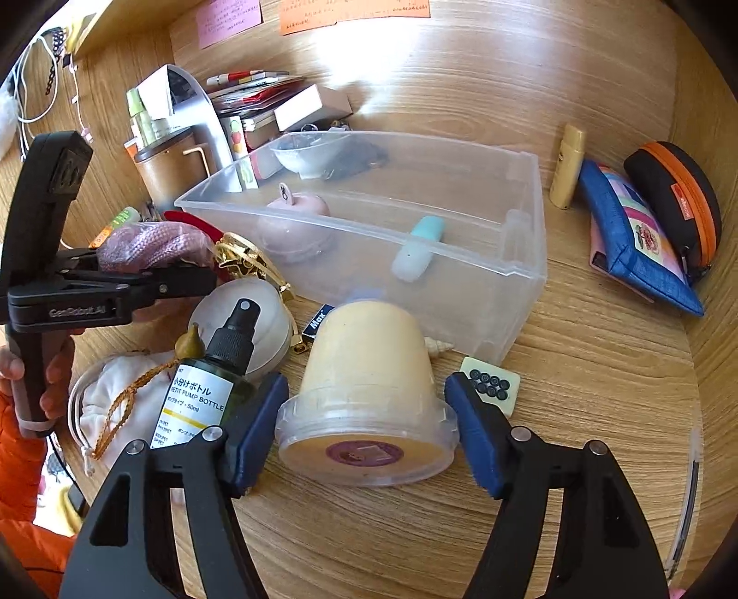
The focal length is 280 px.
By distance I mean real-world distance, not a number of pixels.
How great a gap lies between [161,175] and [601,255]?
49.1cm

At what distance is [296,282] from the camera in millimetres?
189

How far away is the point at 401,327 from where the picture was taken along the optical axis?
121 mm

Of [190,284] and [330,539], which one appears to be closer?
[330,539]

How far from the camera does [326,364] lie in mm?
103

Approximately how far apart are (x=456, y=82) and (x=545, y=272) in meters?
0.299

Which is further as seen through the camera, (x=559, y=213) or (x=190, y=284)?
(x=559, y=213)

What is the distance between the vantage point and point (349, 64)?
0.893 ft

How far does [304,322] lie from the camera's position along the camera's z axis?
0.188 meters

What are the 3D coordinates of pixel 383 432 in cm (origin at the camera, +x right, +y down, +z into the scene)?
(0.6, 3.7, 7.8)

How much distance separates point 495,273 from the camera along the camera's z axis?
101mm

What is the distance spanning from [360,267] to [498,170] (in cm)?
16.2

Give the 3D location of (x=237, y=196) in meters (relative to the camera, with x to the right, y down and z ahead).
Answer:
(-0.123, -0.106, 0.241)

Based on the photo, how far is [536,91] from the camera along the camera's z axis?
0.692 feet

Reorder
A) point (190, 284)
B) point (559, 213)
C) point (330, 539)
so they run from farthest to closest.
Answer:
point (559, 213), point (190, 284), point (330, 539)

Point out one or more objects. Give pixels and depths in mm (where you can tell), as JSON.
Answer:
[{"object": "cream tub", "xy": [366, 382], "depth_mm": 94}, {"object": "blue pouch", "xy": [636, 243]}, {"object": "spray bottle", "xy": [207, 382], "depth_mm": 101}, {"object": "wooden desk", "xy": [577, 414], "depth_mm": 123}, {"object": "domino tile", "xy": [491, 382], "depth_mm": 130}, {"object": "orange-zipped black case", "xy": [678, 198]}]

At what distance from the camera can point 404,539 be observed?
97mm

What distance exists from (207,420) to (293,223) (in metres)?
0.102
